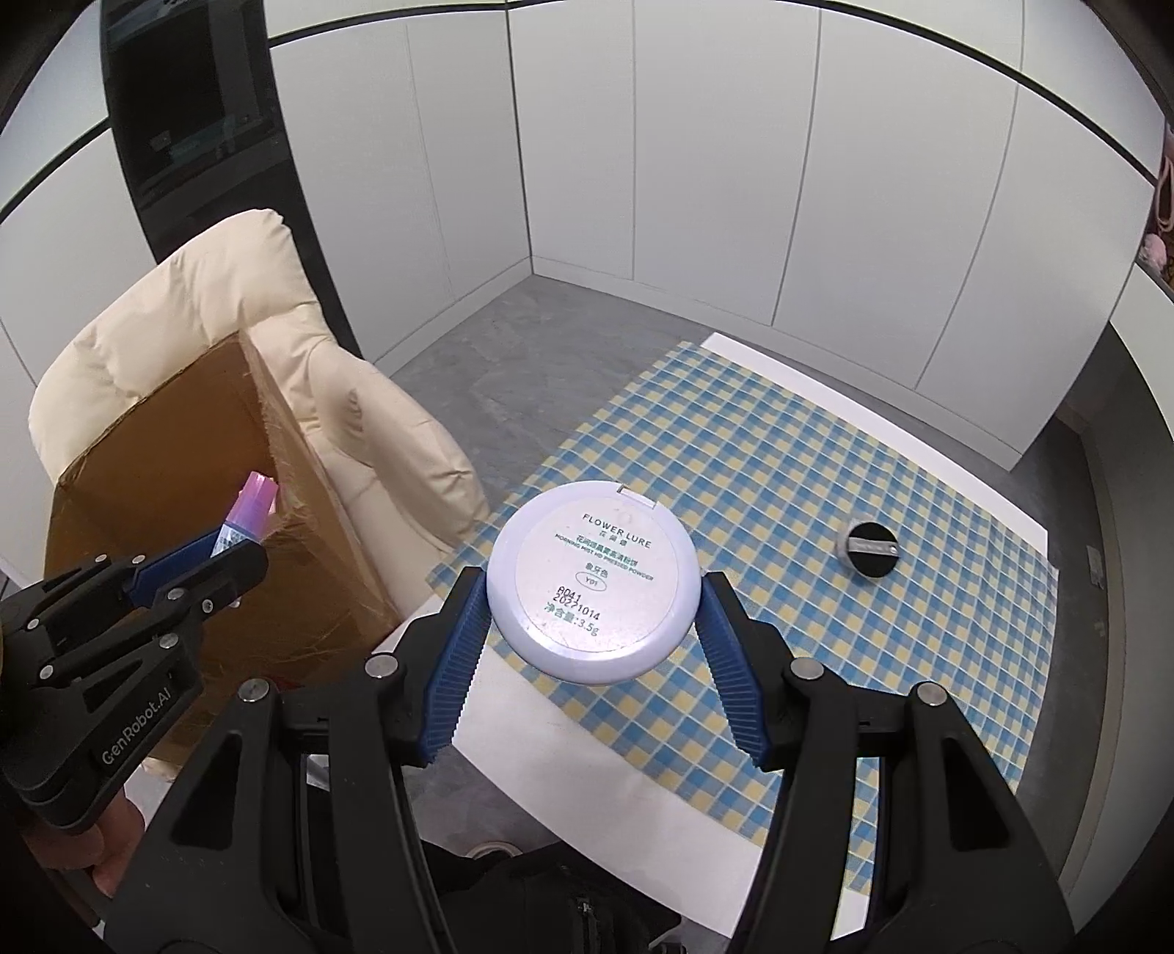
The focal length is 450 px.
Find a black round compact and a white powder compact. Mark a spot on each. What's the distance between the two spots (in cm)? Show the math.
Black round compact: at (870, 548), depth ≈ 32.7 cm
White powder compact: at (593, 577), depth ≈ 11.1 cm
Difference across the image ≈ 24.4 cm
Depth difference = 32.7 - 11.1 = 21.6 cm
Distance = sqrt(difference across the image^2 + depth difference^2) = sqrt(24.4^2 + 21.6^2) = 32.6 cm
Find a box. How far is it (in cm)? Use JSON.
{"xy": [221, 422], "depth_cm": 35.8}
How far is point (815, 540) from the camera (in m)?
0.370
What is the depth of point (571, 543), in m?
0.116
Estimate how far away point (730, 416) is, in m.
0.468
